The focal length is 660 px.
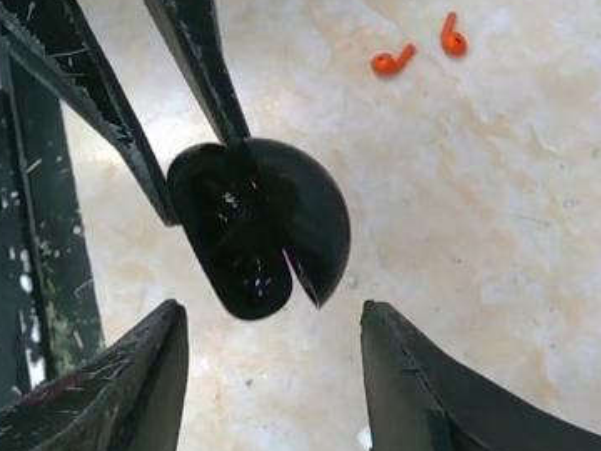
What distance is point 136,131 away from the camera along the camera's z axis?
0.539 feet

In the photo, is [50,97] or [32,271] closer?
[32,271]

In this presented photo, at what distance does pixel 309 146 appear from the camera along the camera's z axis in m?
0.44

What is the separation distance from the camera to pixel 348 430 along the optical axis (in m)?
0.39

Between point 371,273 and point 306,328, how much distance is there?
0.05 m

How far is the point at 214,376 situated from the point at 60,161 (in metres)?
0.19

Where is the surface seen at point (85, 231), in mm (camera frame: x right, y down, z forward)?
(-145, 4, 440)

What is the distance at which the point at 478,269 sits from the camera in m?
0.41

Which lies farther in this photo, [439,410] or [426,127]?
[426,127]

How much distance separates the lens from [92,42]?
6.02 inches

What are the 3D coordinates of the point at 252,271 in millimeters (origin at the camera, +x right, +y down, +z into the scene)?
(-12, 12, 168)

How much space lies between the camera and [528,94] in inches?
16.98

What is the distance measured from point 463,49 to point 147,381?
1.272 feet

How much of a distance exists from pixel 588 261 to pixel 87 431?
15.07 inches

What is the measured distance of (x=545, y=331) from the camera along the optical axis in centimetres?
39.6

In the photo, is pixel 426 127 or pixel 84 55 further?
pixel 426 127

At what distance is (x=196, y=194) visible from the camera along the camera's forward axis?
16.3 cm

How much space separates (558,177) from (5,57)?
400 millimetres

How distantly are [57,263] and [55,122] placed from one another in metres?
0.10

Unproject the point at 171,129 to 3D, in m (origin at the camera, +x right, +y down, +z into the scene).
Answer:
(-0.090, -0.066, 0.453)

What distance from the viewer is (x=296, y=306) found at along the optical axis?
415 mm

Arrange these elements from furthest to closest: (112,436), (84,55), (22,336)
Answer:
(22,336) > (84,55) > (112,436)

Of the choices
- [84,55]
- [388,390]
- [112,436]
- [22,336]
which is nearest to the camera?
[112,436]
